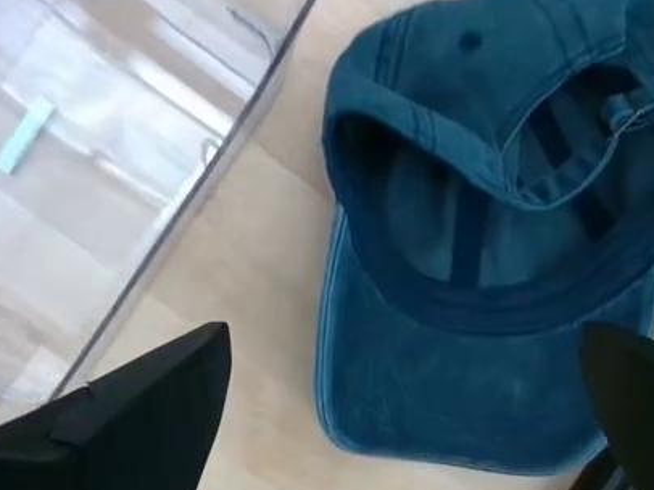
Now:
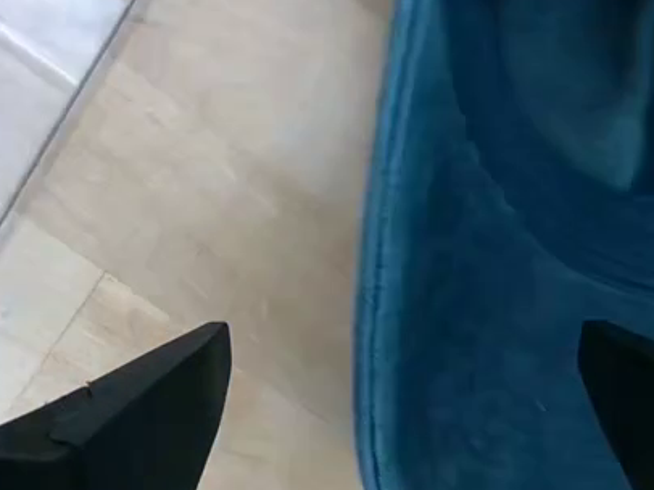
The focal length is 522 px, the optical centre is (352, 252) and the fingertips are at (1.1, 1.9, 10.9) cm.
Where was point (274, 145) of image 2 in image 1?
[273, 257]
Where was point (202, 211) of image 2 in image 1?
[237, 289]
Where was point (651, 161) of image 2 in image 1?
[455, 269]
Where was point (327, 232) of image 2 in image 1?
[299, 300]
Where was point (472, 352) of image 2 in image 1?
[366, 358]
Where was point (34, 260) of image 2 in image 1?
[152, 316]
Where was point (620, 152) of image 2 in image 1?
[442, 264]
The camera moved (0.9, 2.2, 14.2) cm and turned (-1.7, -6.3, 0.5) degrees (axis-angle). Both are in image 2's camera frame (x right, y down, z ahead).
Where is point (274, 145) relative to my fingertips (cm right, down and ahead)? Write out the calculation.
Match in image 1: (273, 257)
Lens distortion: small
Without the rotation = (273, 257) rotated by (1.7, 6.3, -0.5) degrees = (331, 242)
Parallax in y = 242 - 145 = 97 px
Pixels from centre = 242 - 252 = -10 px
Depth = (focal length · move down - pixels from centre · move ahead) / parallax = (522 · 2.2 - (-10) · 14.2) / 97 = (1148.4 - (-142)) / 97 = 1290.4 / 97 = 13.3 cm
Right of the camera = (x - centre x) · depth / focal length = (274 - 352) · 13.3 / 522 = -2.0 cm
Down from the camera = (y - centre y) · depth / focal length = (145 - 252) · 13.3 / 522 = -2.7 cm
From the fingertips = (right, down, depth) - fingertips = (-2.0, -2.7, 13.3) - (1.1, 1.9, 10.9) = (-3.1, -4.6, 2.4) cm
Between the fingers? no
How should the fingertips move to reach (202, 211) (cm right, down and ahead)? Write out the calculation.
Match in image 1: (237, 289)
Lens distortion: small
Without the rotation = (237, 289) rotated by (1.7, 6.3, -0.5) degrees = (296, 274)
Parallax in x = 296 - 202 = 94 px
Pixels from centre = 296 - 352 = -56 px
Depth = (focal length · move right - pixels from centre · move ahead) / parallax = (522 · 0.9 - (-56) · 14.2) / 94 = (469.8 - (-795.2)) / 94 = 1265 / 94 = 13.5 cm
Right of the camera = (x - centre x) · depth / focal length = (202 - 352) · 13.5 / 522 = -3.9 cm
Down from the camera = (y - centre y) · depth / focal length = (211 - 252) · 13.5 / 522 = -1.1 cm
From the fingertips = (right, down, depth) - fingertips = (-3.9, -1.1, 13.5) - (1.1, 1.9, 10.9) = (-5.0, -3.0, 2.6) cm
Between the fingers? no
